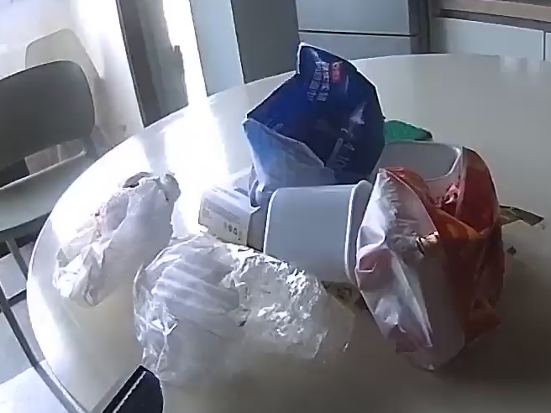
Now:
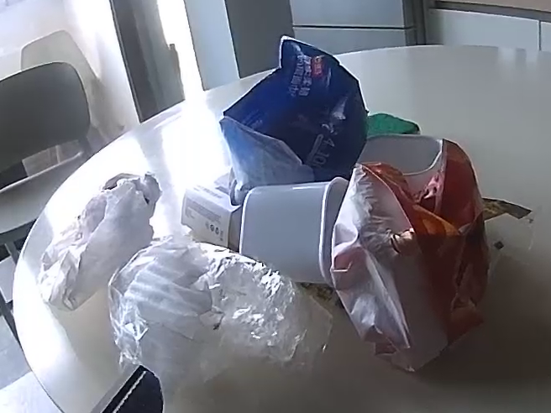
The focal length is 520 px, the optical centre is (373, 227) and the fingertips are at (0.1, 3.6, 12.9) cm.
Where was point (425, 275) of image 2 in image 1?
[447, 277]
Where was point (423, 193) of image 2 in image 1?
[444, 198]
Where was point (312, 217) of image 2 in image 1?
[339, 219]
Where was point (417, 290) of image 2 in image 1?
[439, 291]
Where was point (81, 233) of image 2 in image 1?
[100, 230]
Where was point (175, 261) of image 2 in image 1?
[202, 259]
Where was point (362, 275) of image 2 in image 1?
[387, 276]
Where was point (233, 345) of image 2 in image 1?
[258, 342]
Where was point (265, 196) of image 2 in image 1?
[291, 197]
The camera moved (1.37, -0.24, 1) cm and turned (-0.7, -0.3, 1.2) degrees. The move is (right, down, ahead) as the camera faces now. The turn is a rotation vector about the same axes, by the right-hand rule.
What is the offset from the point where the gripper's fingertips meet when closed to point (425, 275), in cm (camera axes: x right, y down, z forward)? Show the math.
Match in image 1: (447, 277)
Lens distortion: small
With the camera's turn undone = (447, 277) rotated by (0.7, 0.3, -1.2) degrees = (451, 269)
Shift in x = 451 - 425 = 26 px
Pixels from centre = 451 - 373 = 78 px
Depth = (focal length * move right - pixels from centre * move ahead) / shift = (520 * 1.37 - 78 * 1) / 26 = (712.4 - 78) / 26 = 634.4 / 26 = 24.4 cm
Right of the camera = (x - centre x) * depth / focal length = (425 - 373) * 24.4 / 520 = 2.4 cm
Down from the camera = (y - centre y) * depth / focal length = (275 - 227) * 24.4 / 520 = 2.3 cm
Offset = (right, down, depth) - fingertips = (2.4, 2.3, 24.4) - (0.1, 3.6, 12.9) = (2.3, -1.3, 11.5) cm
Between the fingers? no
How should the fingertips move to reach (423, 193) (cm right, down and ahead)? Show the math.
Match in image 1: (444, 198)
Lens distortion: small
With the camera's turn undone = (444, 198) rotated by (0.7, 0.3, -1.2) degrees = (446, 190)
Shift in x = 446 - 423 = 23 px
Pixels from centre = 446 - 373 = 73 px
Depth = (focal length * move right - pixels from centre * move ahead) / shift = (520 * 1.37 - 73 * 1) / 23 = (712.4 - 73) / 23 = 639.4 / 23 = 27.8 cm
Right of the camera = (x - centre x) * depth / focal length = (423 - 373) * 27.8 / 520 = 2.7 cm
Down from the camera = (y - centre y) * depth / focal length = (193 - 227) * 27.8 / 520 = -1.8 cm
Offset = (right, down, depth) - fingertips = (2.7, -1.8, 27.8) - (0.1, 3.6, 12.9) = (2.6, -5.4, 14.9) cm
Between the fingers? no
